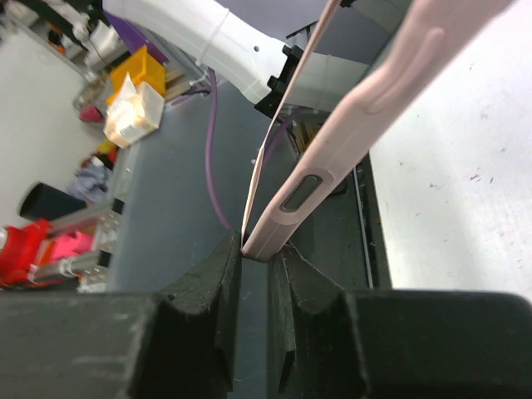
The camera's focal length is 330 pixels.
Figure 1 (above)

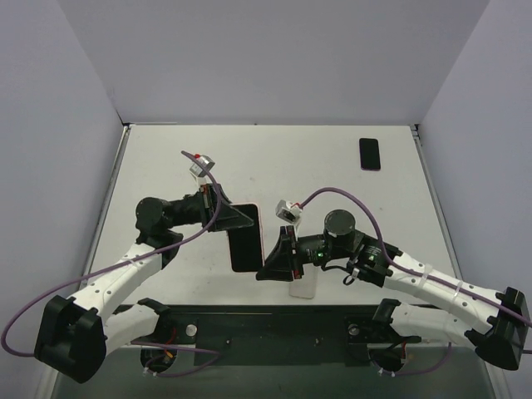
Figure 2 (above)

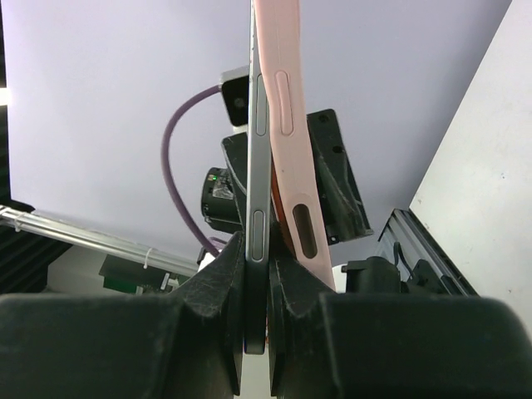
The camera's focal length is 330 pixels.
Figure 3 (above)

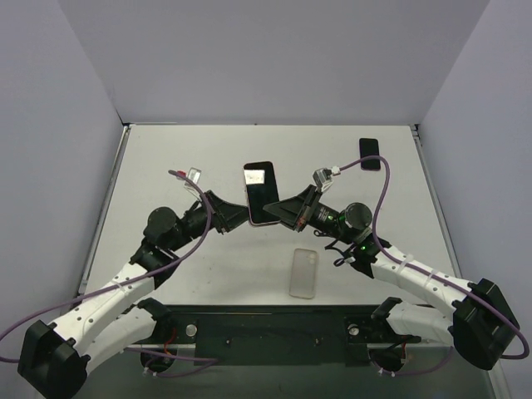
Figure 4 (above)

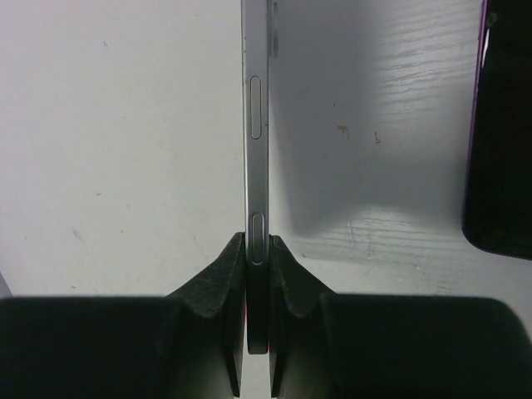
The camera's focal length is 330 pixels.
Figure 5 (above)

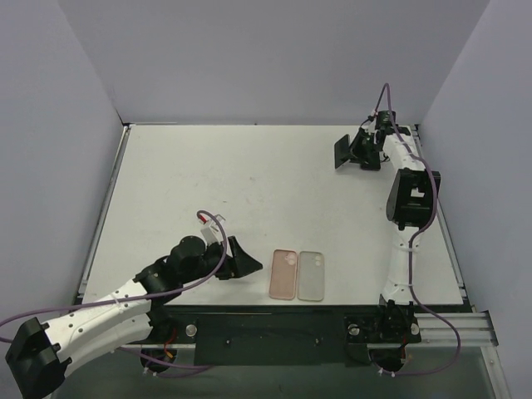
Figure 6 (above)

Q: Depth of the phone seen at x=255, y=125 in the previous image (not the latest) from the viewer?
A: 10 centimeters
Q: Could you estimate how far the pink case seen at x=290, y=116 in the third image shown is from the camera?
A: 10 centimeters
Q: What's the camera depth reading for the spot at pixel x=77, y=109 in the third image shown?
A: 70 centimeters
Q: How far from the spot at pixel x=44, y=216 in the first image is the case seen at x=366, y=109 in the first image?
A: 218 centimeters
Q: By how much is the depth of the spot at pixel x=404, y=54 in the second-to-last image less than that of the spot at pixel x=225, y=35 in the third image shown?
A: 50 centimeters
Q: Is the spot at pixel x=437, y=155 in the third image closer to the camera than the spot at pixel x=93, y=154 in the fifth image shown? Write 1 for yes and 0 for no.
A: 0
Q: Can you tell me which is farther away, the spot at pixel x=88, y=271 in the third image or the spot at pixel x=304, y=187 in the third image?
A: the spot at pixel x=88, y=271 in the third image
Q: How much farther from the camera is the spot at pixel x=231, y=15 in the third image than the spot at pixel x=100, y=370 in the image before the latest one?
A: 58 centimeters
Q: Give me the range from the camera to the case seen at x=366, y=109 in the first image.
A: 7 centimeters
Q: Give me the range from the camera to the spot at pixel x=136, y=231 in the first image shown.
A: 66 centimeters
